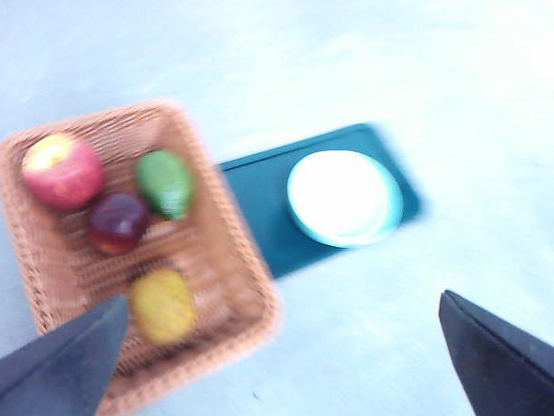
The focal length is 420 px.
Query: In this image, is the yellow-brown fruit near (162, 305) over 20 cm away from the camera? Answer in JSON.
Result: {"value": true}
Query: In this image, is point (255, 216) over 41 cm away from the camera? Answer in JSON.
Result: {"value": true}
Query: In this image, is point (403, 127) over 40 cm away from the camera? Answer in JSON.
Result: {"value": true}
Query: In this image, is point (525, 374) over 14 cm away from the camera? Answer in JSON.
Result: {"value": false}
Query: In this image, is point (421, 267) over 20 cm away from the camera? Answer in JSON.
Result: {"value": true}
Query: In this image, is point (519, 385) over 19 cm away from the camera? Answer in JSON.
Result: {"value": false}
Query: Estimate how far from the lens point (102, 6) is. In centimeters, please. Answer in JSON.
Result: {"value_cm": 61}
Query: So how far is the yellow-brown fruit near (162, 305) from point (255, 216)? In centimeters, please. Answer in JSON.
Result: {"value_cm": 16}
